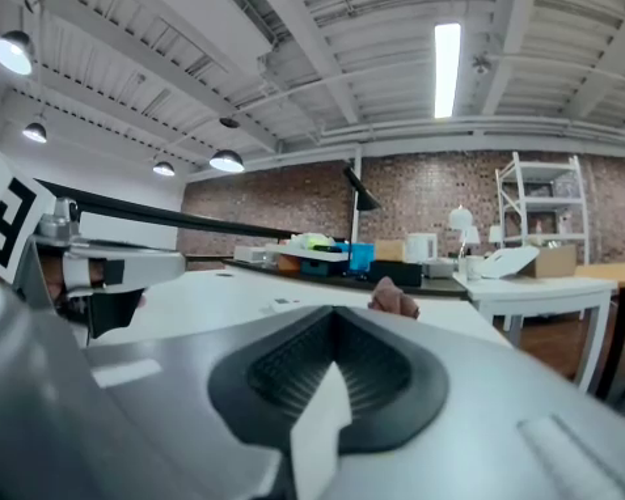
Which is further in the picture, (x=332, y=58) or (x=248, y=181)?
(x=248, y=181)

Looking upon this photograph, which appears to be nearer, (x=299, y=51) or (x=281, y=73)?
(x=299, y=51)

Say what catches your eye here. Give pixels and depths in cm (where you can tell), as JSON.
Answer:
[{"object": "shelf", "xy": [548, 228]}, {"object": "cloth", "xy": [395, 301], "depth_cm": 28.4}]

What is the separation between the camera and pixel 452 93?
120.7 centimetres

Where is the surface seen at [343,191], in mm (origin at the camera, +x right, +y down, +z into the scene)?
(512, -953, 3105)

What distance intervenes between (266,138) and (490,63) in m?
3.615

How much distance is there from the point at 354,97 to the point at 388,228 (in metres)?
1.993

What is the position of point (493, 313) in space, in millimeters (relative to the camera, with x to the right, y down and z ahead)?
(537, 222, 463)

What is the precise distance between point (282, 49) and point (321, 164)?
2.001 metres

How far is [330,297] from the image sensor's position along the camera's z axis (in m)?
0.501

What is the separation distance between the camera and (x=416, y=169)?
8.268ft

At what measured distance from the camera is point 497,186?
1950 mm

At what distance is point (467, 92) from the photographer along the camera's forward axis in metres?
1.580

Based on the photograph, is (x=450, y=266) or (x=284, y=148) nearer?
(x=450, y=266)

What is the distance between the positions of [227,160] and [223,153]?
0.128 m

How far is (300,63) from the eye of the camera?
171.0cm

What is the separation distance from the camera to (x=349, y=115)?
91.01 inches

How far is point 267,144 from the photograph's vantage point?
3453 mm
